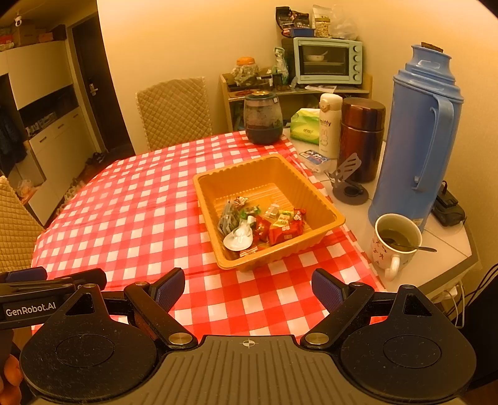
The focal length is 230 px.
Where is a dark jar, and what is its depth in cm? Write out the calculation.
Location: (263, 117)
Edge pixels: (243, 118), (282, 118)
Span in pixels = 282 - 243 = 39 px
True span ~ 12.3 cm
Distance from the camera = focal length * true span / span in pixels = 230 * 12.3 / 39 = 72.5 cm
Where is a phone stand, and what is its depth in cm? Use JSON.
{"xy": [350, 197], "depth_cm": 49.8}
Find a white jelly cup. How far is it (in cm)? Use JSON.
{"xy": [237, 238], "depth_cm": 40.0}
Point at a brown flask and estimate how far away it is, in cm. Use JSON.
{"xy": [361, 137], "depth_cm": 46.6}
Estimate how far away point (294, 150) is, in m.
0.681
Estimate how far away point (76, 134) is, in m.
2.284
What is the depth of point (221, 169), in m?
0.520
